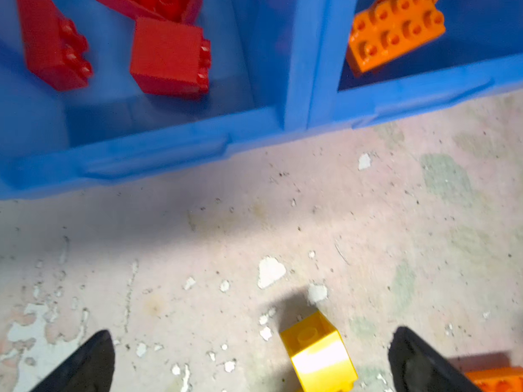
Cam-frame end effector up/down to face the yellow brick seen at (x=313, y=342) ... down
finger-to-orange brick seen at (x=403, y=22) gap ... 7.2 inches
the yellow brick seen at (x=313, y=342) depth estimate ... 6.4 inches
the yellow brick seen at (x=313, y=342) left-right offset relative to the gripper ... 1.4 inches right
